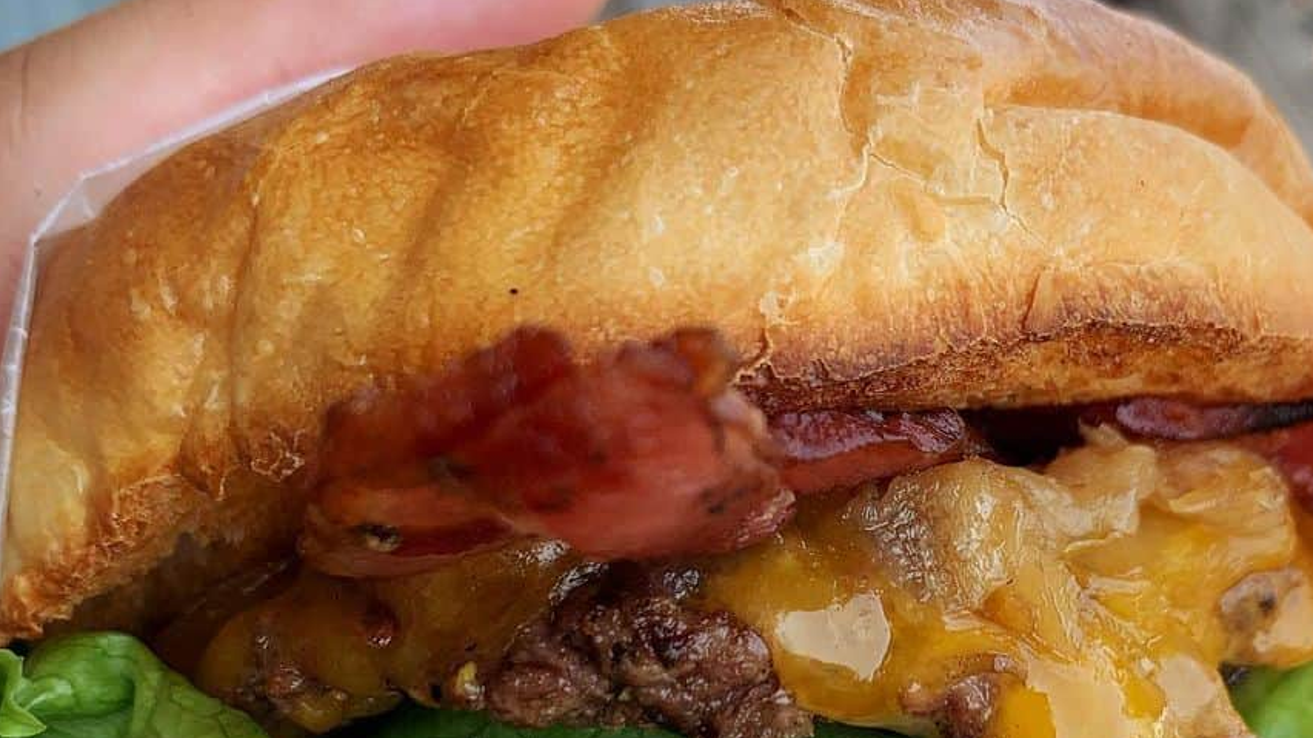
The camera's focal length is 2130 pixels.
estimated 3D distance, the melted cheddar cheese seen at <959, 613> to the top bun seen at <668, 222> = 3.7 cm
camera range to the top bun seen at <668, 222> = 14.4 cm
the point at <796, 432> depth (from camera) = 15.3 cm
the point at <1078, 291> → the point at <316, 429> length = 5.5 cm
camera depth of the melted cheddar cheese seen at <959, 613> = 15.9 cm
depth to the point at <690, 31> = 15.2 cm
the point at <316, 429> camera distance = 15.0 cm
